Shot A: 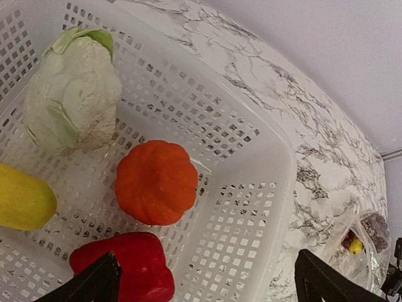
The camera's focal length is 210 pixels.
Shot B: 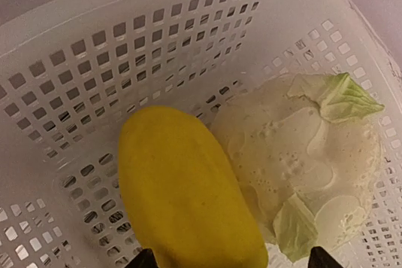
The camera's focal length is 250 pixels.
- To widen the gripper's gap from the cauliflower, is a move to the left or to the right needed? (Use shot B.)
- Left.
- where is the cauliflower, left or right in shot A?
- Left.
